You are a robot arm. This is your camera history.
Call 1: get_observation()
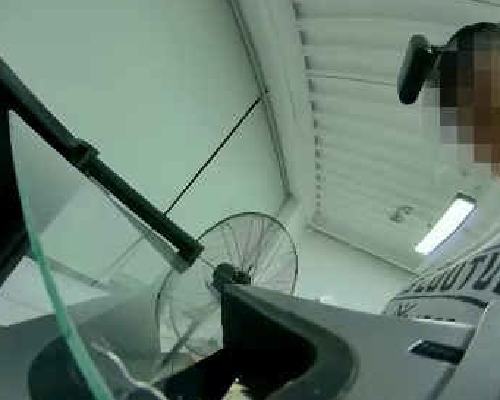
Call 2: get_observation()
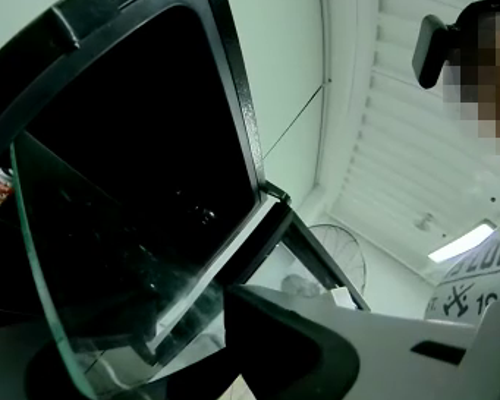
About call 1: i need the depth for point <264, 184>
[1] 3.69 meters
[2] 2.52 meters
2
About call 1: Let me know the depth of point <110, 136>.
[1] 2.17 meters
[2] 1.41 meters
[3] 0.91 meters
3
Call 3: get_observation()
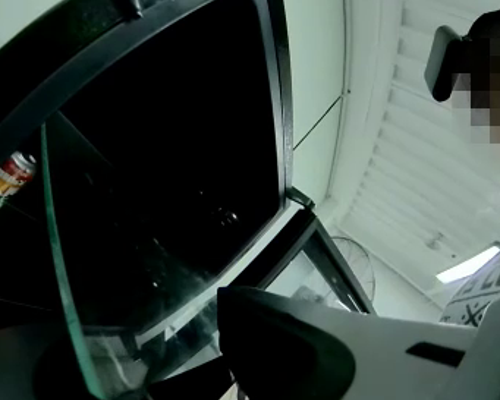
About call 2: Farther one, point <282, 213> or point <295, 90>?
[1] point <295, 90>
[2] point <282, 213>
1
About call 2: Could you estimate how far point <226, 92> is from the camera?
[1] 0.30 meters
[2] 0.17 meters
2
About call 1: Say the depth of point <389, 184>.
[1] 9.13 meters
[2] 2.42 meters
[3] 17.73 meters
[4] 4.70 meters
2
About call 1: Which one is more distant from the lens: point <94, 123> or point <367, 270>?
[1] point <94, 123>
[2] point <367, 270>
2
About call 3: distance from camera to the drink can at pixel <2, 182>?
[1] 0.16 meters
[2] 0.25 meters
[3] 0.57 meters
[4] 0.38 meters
1
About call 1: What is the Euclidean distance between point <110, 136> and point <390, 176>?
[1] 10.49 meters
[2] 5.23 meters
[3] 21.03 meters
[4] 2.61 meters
4
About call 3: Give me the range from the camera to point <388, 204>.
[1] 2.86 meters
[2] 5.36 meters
1
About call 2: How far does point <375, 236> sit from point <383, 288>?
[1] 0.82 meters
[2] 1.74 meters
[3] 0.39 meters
1
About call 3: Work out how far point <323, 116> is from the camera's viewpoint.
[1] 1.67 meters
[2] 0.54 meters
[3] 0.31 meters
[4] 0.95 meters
1
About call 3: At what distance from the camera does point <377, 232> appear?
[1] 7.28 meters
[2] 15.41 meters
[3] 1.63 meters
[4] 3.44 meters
4
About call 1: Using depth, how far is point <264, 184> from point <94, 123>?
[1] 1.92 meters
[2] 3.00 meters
1
